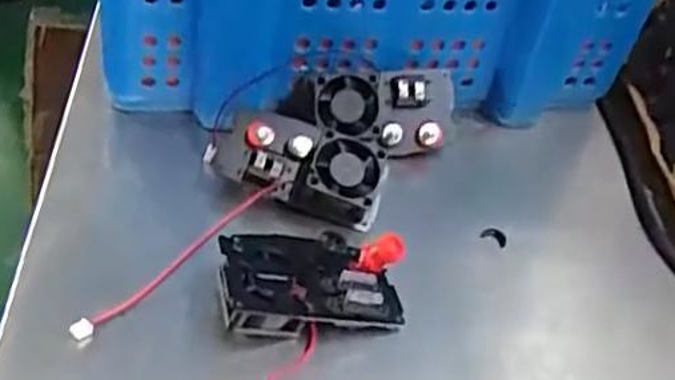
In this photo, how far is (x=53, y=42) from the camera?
990 mm

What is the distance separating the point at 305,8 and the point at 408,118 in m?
0.093

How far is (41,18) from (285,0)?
0.605 m

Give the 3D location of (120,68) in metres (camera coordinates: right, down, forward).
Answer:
(-0.134, -0.075, 0.507)

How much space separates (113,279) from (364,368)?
0.150 meters

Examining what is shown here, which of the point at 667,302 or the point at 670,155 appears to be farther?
the point at 670,155

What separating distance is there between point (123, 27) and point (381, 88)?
160 millimetres

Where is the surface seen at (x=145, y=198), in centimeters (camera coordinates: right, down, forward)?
(-11.6, 0.5, 49.9)

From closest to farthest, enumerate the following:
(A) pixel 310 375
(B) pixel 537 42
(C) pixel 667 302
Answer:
(A) pixel 310 375 < (C) pixel 667 302 < (B) pixel 537 42

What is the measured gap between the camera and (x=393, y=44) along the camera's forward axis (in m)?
0.513

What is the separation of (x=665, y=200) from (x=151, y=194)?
1.023 feet

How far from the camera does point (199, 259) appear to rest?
434 millimetres

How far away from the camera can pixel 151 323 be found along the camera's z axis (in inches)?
16.66

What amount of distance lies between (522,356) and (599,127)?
0.671 feet

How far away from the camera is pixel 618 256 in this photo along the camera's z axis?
50.1cm

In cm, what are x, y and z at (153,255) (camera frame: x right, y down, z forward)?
(-10.5, 3.7, 47.4)

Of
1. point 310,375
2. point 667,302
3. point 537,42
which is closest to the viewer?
point 310,375

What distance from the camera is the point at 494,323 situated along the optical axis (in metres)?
0.434

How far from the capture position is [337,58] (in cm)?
51.5

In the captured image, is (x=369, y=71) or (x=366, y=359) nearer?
(x=366, y=359)

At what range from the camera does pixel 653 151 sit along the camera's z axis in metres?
0.530

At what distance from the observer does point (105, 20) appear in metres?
0.502

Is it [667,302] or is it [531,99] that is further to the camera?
[531,99]
